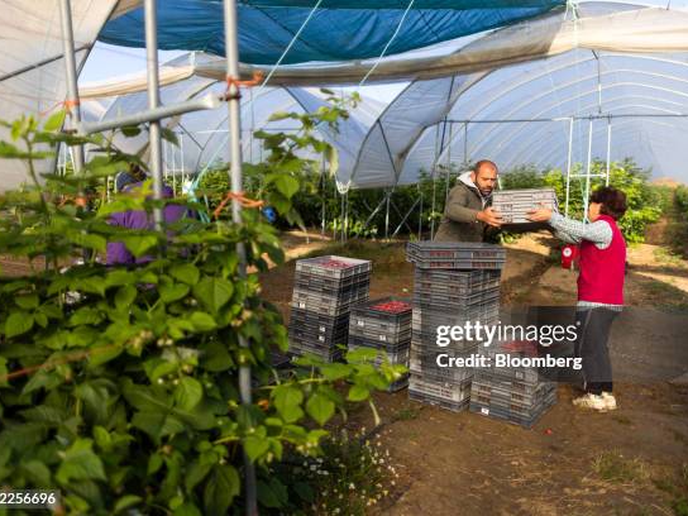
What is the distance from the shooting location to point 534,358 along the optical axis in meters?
3.86

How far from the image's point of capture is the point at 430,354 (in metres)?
4.04

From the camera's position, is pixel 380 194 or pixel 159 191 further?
pixel 380 194

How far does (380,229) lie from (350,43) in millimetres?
7210

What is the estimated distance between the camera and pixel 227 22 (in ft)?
5.80

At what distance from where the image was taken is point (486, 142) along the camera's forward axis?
43.0 ft

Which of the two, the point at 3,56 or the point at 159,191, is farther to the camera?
the point at 3,56

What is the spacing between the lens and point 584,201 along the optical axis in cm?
923

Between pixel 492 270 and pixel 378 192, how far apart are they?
9447mm

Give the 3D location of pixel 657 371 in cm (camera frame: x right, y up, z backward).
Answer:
(291, -105, -517)

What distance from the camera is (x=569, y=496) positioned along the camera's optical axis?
117 inches

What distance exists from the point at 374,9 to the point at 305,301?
321 centimetres

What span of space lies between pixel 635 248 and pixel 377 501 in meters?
10.7

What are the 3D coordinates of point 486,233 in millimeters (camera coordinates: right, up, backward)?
(2744, 476, -10776)

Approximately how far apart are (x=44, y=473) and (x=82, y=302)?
0.65m

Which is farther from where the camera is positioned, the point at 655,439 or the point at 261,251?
the point at 655,439

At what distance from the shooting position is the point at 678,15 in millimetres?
5382

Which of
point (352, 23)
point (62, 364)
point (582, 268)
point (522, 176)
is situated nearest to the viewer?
point (62, 364)

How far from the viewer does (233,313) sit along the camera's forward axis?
5.37ft

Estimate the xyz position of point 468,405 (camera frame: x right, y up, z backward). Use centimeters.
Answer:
(91, -108, -409)

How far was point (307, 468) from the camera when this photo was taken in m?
2.78

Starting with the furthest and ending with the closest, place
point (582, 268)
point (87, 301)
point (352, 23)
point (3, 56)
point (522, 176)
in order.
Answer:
point (522, 176) > point (352, 23) > point (582, 268) > point (3, 56) > point (87, 301)

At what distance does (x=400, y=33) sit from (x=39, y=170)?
14.8 feet
